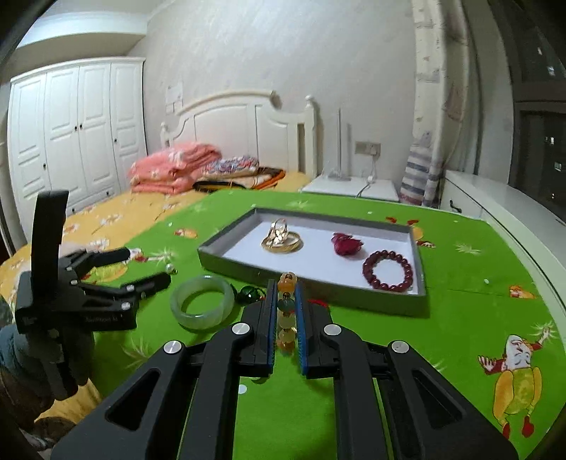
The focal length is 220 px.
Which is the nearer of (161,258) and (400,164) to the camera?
(161,258)

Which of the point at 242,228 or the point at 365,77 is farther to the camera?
the point at 365,77

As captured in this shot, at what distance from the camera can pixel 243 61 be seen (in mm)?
1288

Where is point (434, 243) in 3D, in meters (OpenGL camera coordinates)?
(0.264, -0.018, -0.319)

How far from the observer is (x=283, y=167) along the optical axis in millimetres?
1531

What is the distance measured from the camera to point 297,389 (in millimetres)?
146

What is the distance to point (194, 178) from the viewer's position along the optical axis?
136.8 centimetres

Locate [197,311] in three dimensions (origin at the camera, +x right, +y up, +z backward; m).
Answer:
(-0.101, -0.090, -0.228)

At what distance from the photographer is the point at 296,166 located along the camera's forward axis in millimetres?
1491

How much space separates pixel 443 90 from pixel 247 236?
35.90 inches

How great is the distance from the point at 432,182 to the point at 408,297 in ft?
2.745

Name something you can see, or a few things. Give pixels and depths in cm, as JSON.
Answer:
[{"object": "grey tray", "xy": [315, 280], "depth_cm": 22.3}]

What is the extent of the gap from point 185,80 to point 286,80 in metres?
1.032

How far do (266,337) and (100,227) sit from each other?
1.327 m

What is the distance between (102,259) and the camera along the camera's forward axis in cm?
19.1

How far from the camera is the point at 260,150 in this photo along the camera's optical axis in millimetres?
1537

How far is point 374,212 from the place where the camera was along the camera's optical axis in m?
0.452

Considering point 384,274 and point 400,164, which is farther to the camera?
point 400,164
